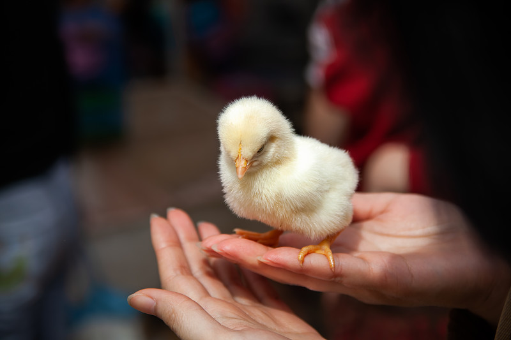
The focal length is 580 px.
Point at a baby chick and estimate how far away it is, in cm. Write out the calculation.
Position in the image: (283, 177)
Opposite edges: (221, 111), (338, 234)
Size in pixels = sqrt((338 - 221)^2 + (234 - 111)^2) = 170 px
Actual size: about 8.3 cm
Distance = focal length * actual size / size in pixels = 580 * 8.3 / 170 = 28.3 cm
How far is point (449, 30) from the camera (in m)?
0.207
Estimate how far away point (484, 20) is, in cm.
20.0
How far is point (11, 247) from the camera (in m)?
0.393
